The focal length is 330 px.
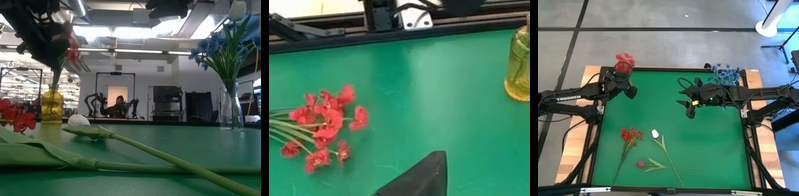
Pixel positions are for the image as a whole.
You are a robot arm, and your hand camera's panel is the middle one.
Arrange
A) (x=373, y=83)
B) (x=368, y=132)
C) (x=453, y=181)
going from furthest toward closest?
(x=373, y=83) > (x=368, y=132) > (x=453, y=181)

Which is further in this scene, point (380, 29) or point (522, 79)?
point (380, 29)

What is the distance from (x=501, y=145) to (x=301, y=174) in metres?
0.264

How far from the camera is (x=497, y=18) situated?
0.625 m

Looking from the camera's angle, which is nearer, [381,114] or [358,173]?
[358,173]

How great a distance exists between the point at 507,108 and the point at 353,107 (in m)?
0.230

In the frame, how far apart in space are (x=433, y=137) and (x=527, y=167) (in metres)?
0.136

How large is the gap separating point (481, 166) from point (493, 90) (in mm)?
145

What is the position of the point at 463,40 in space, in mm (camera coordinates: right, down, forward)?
(118, -107, 610)

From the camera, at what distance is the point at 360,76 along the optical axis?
56.8 cm

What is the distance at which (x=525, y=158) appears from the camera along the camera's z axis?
42.4cm

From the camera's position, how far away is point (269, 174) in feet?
1.494

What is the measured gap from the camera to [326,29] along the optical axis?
0.654m

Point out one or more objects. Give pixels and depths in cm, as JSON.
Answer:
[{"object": "yellow vase", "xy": [529, 61], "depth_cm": 44.3}]

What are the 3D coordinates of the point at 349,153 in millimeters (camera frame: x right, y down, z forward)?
(-63, 74, 463)

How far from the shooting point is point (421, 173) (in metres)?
0.087

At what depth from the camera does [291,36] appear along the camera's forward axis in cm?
60.5

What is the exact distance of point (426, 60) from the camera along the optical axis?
0.580m
